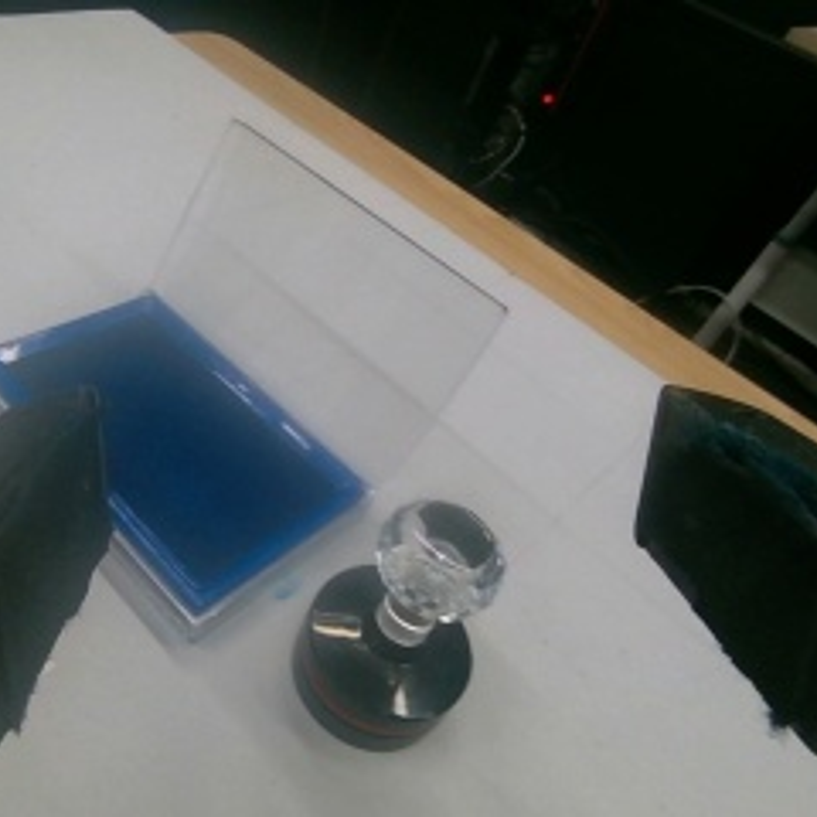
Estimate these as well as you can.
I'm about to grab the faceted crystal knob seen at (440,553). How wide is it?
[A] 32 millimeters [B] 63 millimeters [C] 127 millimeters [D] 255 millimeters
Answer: A
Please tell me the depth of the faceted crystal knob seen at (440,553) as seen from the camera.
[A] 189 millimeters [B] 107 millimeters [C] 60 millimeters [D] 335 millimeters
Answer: A
